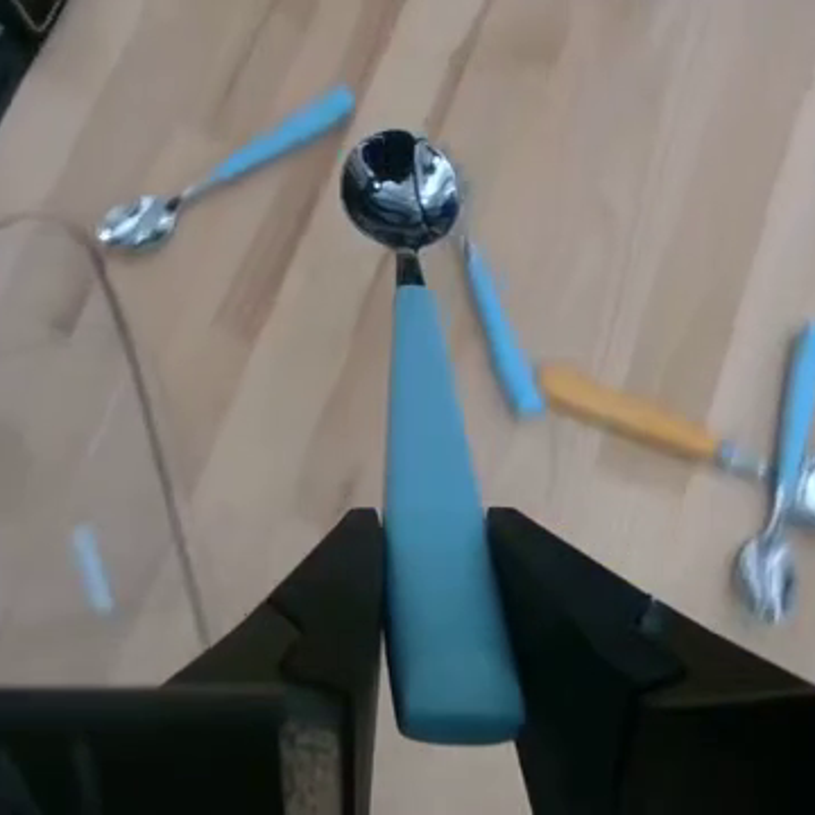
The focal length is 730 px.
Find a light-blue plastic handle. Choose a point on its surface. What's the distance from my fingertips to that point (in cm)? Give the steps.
Where the fingertips would meet: at (429, 538), depth ≈ 10.9 cm
Light-blue plastic handle: at (449, 648), depth ≈ 8.1 cm
Forward = object depth − fingertip depth = 8.1 − 10.9 = -2.8 cm
Right of the fingertips ≈ 0.0 cm
Down from the fingertips ≈ 0.8 cm
Total distance = √(forward² + right² + down²) = √((-2.8)² + 0.0² + 0.8²) = 2.9 cm
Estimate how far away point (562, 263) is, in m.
0.40
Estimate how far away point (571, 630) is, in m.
0.07
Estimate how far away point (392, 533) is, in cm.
9.6
